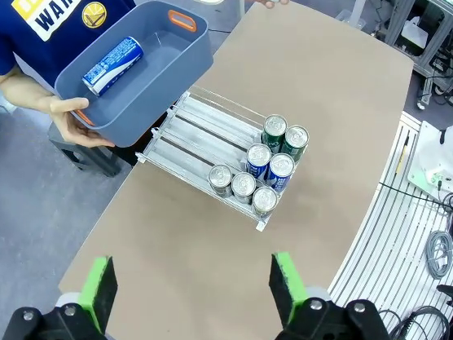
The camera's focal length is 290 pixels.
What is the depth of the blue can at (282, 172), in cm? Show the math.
Real size ~ 4.8 cm
Edges: (269, 167), (290, 176)
Size in pixels = sqrt((290 - 269)**2 + (176 - 167)**2) = 23 px
Depth = focal length * real size / size in pixels = 290 * 4.8 / 23 = 60.5 cm
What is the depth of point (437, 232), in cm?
68.8
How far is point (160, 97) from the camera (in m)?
0.521
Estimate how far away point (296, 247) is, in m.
0.662
